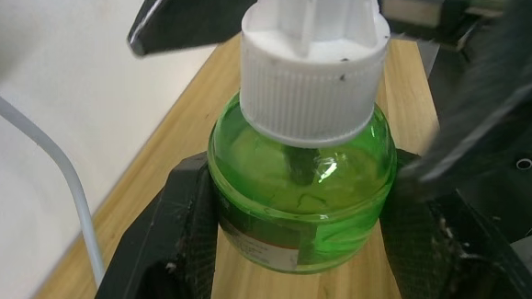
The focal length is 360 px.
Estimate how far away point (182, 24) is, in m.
0.089
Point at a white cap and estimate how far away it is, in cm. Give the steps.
Position in the image: (317, 31)
Edges: (243, 31), (389, 31)
Apparent size = 389 − 243 = 146 px
Real size ≈ 2.4 cm
Depth = focal length × real size / apparent size = 360 × 2.4 / 146 = 5.9 cm
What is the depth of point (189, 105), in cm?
41.8
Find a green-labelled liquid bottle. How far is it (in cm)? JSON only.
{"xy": [302, 153], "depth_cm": 6.6}
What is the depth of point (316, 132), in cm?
6.2
